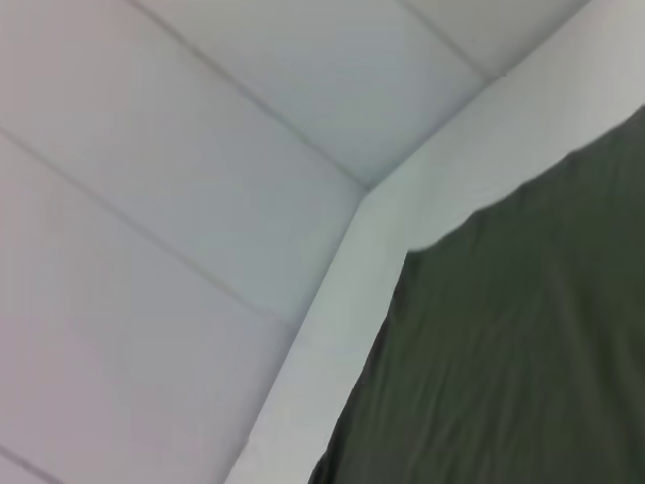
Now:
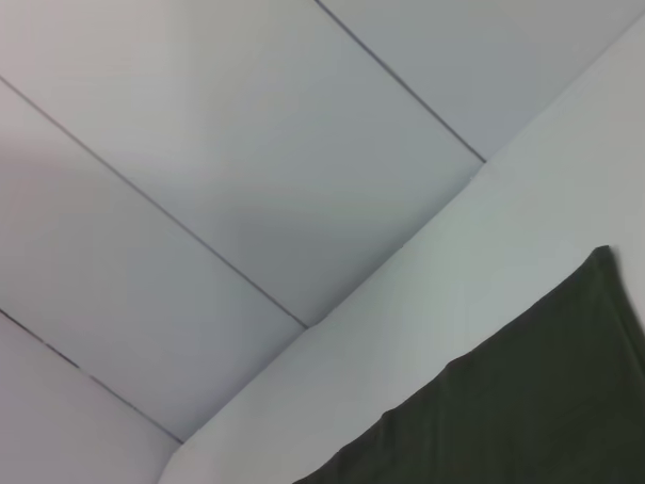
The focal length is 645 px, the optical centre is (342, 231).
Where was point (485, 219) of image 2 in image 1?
out of view
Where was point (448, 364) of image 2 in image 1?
[635, 105]
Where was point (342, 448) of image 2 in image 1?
[520, 184]
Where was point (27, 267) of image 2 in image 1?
[231, 26]
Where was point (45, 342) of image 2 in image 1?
[251, 97]
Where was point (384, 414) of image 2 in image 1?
[564, 154]
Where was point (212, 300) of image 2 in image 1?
[397, 57]
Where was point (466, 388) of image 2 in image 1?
out of view
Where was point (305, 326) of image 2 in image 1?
[488, 81]
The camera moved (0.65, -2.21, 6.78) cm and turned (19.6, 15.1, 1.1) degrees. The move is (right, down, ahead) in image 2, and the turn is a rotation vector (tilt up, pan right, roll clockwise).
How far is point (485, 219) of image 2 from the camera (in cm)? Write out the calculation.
In image 1: out of view, so can't triangulate
Depth by eye ≈ 77.4 cm
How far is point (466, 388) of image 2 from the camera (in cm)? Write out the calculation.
In image 1: out of view, so can't triangulate
Depth by eye ≈ 54.1 cm
